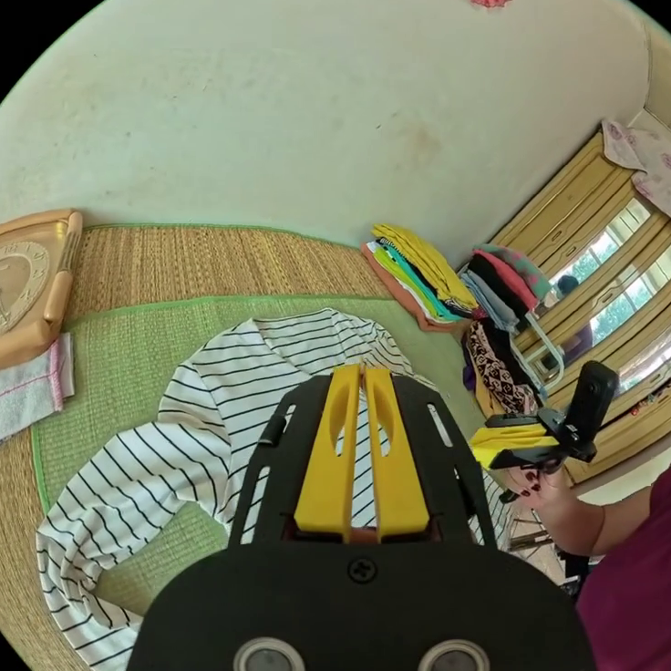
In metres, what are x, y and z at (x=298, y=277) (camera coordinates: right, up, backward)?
(-0.090, 0.140, -0.618)

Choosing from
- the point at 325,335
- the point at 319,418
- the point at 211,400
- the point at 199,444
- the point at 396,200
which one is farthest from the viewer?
the point at 396,200

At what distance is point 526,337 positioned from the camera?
1.33 metres

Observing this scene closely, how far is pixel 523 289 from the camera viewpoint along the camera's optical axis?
998 millimetres

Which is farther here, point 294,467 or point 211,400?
point 211,400

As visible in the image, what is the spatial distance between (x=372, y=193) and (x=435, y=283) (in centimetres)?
36.2

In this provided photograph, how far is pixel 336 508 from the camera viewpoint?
0.193ft

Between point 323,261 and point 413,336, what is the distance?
339 millimetres

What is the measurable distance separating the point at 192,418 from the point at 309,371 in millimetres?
214

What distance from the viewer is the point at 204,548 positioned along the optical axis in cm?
20.3

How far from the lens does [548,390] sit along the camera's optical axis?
4.062ft

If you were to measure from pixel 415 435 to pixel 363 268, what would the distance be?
0.81 metres

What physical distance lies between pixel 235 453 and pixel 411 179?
0.93 meters

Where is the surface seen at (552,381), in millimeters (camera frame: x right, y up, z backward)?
(1232, -217, -1109)

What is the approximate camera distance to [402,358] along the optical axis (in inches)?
23.78

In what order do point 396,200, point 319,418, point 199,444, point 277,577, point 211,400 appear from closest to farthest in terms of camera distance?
point 277,577 → point 319,418 → point 199,444 → point 211,400 → point 396,200

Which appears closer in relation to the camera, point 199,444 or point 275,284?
point 199,444

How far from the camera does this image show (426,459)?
0.07m

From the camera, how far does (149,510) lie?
19.0cm

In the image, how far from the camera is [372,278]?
83.8 centimetres

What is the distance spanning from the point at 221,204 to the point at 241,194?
5.1cm

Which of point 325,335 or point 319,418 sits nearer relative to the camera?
point 319,418

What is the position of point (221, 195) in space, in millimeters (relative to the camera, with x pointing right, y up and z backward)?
(-273, 336, -541)
